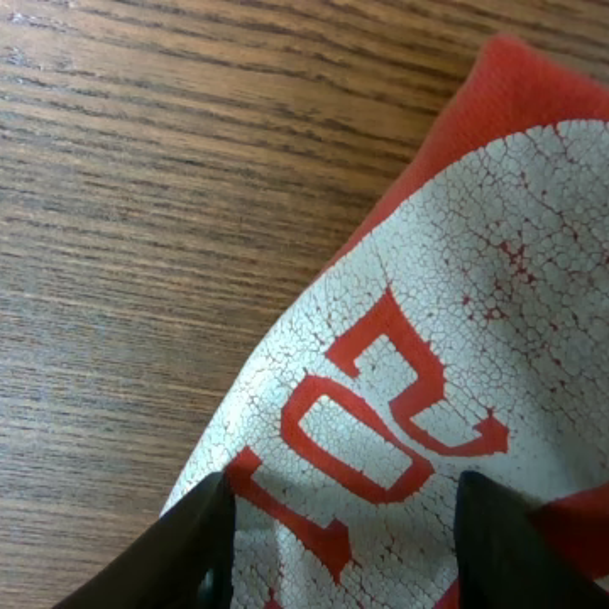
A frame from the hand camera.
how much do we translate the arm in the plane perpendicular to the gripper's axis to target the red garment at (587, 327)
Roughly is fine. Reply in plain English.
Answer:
3 cm to the right and 4 cm up should do it.
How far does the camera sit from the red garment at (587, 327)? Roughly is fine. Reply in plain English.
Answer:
Approximately 8 cm.
